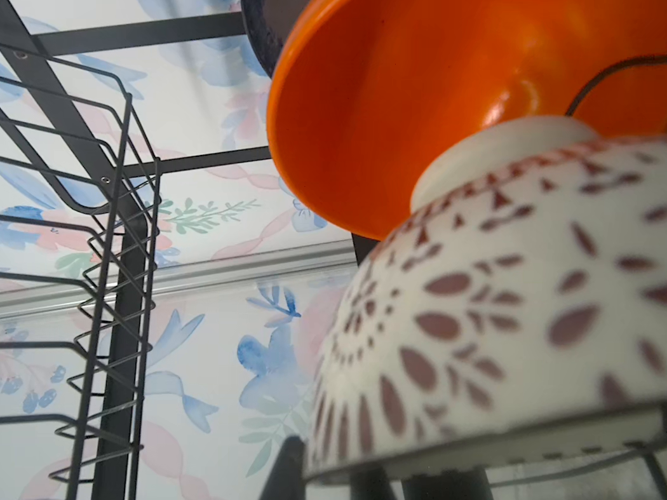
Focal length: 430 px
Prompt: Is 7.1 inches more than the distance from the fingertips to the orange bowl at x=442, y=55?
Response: yep

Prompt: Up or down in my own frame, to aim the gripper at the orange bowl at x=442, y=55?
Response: up

